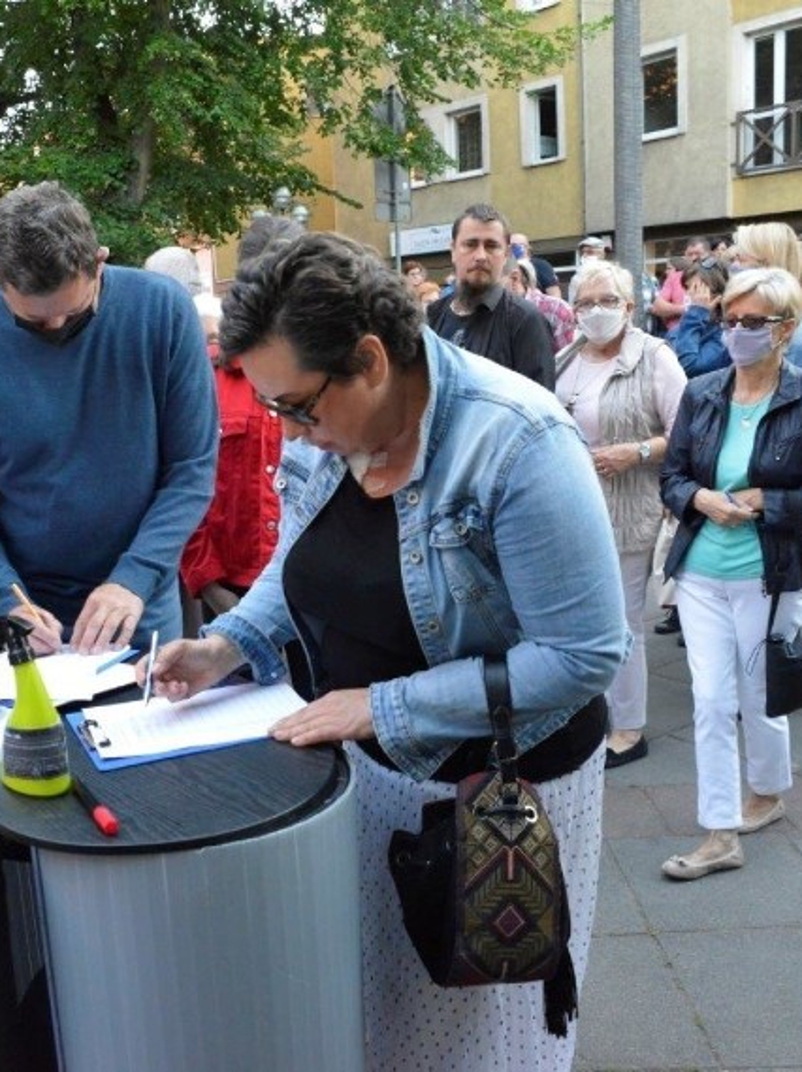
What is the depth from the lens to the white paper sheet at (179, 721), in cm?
197.7
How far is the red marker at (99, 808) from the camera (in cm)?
152.2
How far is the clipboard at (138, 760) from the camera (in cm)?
191.3
